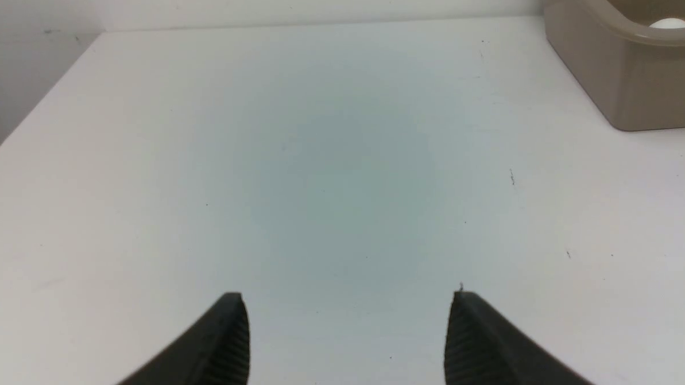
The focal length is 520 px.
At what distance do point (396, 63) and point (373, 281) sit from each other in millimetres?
255

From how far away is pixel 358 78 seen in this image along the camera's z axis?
1.512 feet

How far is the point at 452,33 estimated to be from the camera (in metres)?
0.522

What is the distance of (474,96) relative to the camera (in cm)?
43.1

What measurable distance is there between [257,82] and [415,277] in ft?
0.834

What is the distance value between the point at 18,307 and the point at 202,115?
202mm

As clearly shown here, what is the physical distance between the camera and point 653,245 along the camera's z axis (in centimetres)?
30.2

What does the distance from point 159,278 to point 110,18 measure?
0.374 metres

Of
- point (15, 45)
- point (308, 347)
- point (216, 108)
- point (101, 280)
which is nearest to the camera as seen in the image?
point (308, 347)

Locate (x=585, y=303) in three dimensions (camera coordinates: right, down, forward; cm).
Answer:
(12.7, 5.8, 27.3)

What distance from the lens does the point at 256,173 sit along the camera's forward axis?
0.365 meters

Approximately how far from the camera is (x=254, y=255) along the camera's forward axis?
306 mm

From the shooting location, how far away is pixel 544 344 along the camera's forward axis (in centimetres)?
25.6

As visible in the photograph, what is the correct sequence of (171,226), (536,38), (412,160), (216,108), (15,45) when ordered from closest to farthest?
(171,226), (412,160), (216,108), (536,38), (15,45)

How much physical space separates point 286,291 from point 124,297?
90mm

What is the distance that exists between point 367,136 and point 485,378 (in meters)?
0.310

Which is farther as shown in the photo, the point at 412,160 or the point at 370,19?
the point at 370,19

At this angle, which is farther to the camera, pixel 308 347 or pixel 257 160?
pixel 257 160

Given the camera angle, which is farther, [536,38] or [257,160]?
[536,38]

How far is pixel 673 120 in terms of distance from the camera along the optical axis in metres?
0.368

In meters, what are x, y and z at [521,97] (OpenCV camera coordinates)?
(0.145, -0.077, 0.427)

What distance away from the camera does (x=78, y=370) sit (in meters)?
0.252

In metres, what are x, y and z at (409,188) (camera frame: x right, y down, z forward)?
(0.045, -0.003, 0.348)
